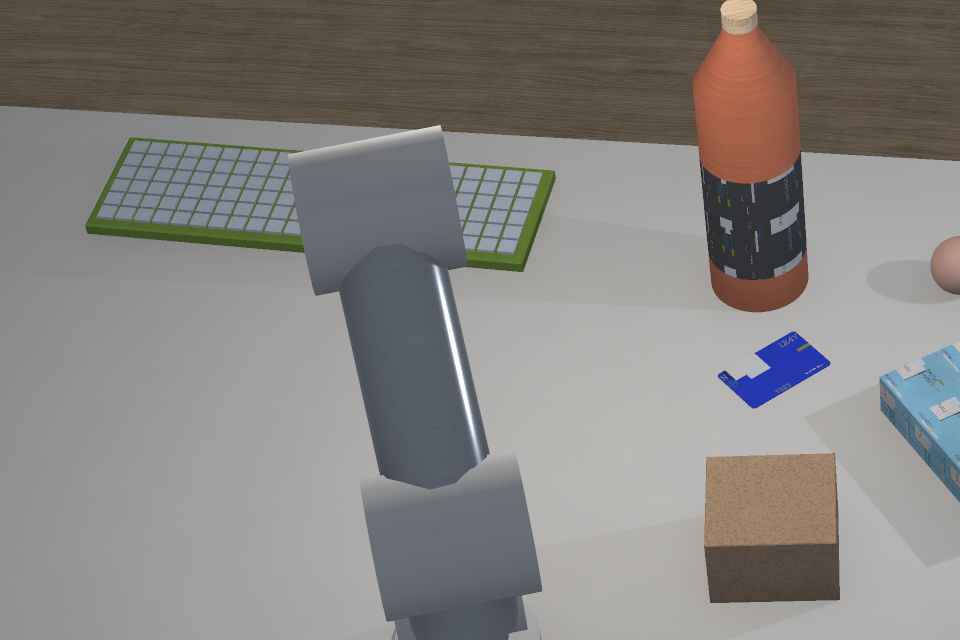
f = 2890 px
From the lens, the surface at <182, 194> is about 2.8 m away.
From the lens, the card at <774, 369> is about 2.5 m away.
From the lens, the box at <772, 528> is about 2.3 m away.
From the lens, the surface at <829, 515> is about 2.3 m away.
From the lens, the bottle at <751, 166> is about 2.5 m away.
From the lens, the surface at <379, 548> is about 1.8 m away.
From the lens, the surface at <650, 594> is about 2.4 m away.
